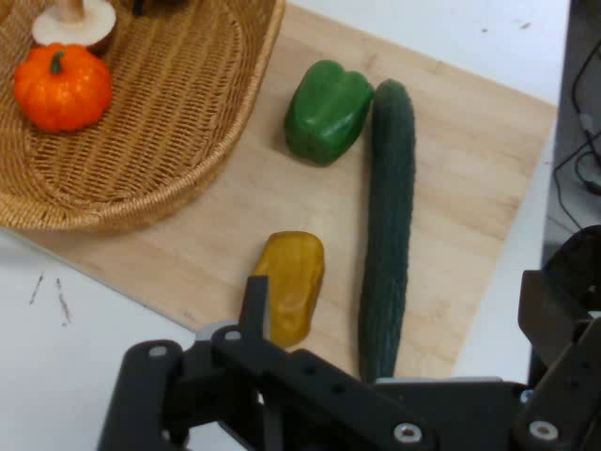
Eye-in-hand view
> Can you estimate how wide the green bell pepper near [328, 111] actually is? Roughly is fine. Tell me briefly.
Around 3 inches, I'd say.
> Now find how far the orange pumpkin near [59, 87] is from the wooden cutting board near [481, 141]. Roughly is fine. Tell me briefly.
Around 15 inches.
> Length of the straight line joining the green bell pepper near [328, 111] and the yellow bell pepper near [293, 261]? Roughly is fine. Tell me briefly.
Around 5 inches.
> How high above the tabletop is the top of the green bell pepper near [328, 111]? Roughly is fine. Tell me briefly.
It reaches 2 inches.
